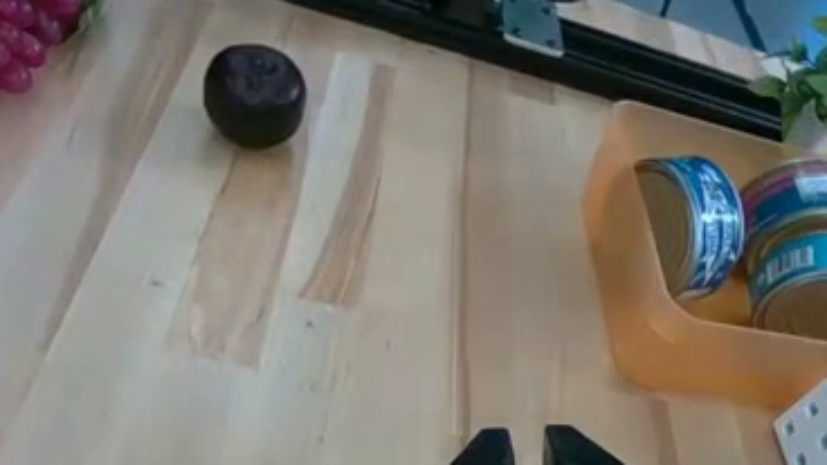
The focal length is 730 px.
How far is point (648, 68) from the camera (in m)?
0.62
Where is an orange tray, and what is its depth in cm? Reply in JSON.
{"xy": [688, 347], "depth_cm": 37.6}
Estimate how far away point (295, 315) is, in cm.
36.6
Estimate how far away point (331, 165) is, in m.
0.44
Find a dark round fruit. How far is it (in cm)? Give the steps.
Location: (255, 88)
Edge pixels: (255, 46), (255, 147)
Span in pixels = 147 - 46 = 101 px
Real span ≈ 5.5 cm
Distance = focal length × real span / span in pixels = 730 × 5.5 / 101 = 39.8 cm
